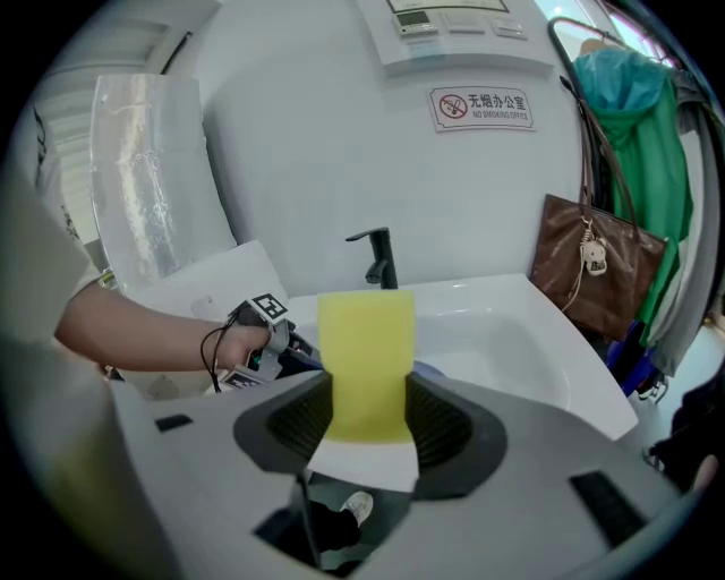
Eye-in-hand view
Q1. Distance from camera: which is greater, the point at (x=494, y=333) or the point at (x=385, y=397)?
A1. point at (x=494, y=333)

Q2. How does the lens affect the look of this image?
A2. It is a wide fisheye view with curved edges and dark corners.

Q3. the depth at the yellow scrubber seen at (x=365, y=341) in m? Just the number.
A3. 0.105

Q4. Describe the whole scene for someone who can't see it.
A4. A gripper holds a yellow sponge-like block in front of a white sink with a black faucet. A person's arm reaches in from the left, holding a device with black-and-white square markers. On the right, clothes and a brown bag hang on a rack, and a no-smoking sign is on the white wall.

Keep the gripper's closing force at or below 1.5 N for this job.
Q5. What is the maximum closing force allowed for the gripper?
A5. 1.5 N

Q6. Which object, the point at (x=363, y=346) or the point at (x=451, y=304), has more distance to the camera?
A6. point at (x=451, y=304)

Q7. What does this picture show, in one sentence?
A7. A gripper is holding a yellow block near a white washbasin in a room with clothes hanging to one side.

